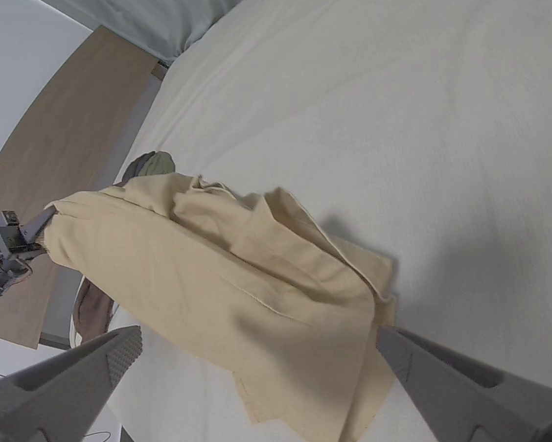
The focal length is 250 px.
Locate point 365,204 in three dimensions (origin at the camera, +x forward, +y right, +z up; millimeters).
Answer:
(202, 73, 13)

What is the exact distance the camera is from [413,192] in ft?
0.58

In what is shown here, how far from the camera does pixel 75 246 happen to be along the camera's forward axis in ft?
0.89

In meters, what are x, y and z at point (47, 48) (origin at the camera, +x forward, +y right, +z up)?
(0.782, -1.116, 0.834)

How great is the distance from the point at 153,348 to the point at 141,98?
1.25 metres

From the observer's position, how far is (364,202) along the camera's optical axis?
0.20 m

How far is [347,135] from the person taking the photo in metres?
0.24

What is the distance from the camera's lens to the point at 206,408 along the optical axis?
228mm

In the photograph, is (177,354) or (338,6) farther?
(338,6)

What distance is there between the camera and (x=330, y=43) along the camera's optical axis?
311 mm

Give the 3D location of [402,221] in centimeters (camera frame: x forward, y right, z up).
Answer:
(17.7, 9.3, -0.2)

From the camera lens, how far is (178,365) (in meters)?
0.28

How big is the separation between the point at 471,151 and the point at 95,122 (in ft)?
4.11

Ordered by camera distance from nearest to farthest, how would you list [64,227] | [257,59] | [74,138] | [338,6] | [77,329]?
[64,227] < [338,6] < [257,59] < [77,329] < [74,138]

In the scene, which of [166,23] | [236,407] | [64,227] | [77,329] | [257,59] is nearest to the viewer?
[236,407]

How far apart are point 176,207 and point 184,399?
0.732 ft

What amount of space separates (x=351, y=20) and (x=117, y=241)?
0.43m

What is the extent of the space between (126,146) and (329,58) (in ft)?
3.51

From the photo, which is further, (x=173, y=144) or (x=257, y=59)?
(x=173, y=144)

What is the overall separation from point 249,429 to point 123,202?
258 millimetres

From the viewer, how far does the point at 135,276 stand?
24.1 cm

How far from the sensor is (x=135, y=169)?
0.58 m
